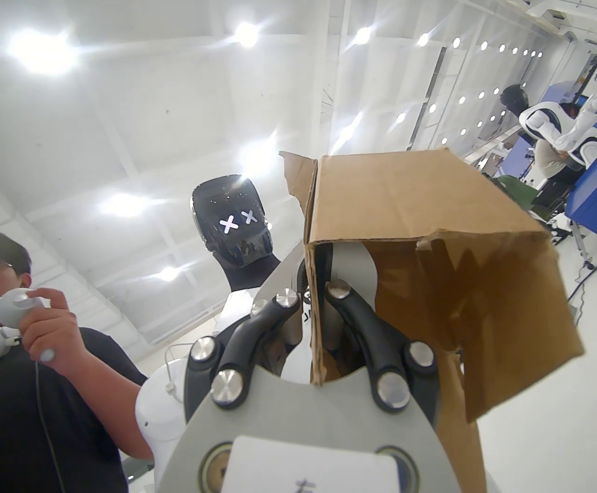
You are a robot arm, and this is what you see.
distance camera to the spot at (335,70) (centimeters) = 346.6
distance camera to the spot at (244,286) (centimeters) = 50.4
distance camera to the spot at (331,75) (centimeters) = 349.1
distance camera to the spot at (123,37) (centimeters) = 229.8
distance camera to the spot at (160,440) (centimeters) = 31.0
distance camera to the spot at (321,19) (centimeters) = 294.3
